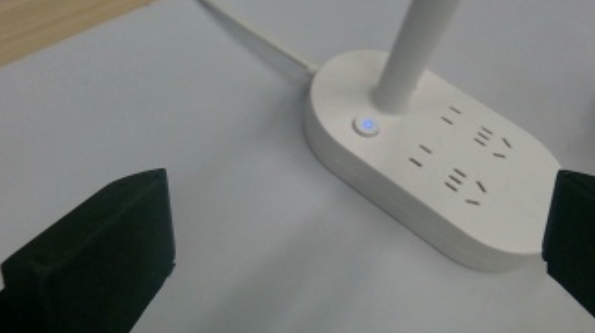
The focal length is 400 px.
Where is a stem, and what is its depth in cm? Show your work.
Location: (429, 15)
Opposite edges: (409, 9), (444, 28)
Apparent span = sqrt((444 - 409)**2 + (28 - 9)**2) = 40 px
Actual span ~ 2.0 cm
Distance = focal length * actual span / apparent span = 400 * 2.0 / 40 = 20.0 cm
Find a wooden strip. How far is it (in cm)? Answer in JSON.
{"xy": [70, 8], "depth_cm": 32.2}
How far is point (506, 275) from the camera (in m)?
0.24
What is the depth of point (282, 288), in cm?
21.1
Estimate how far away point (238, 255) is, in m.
0.22
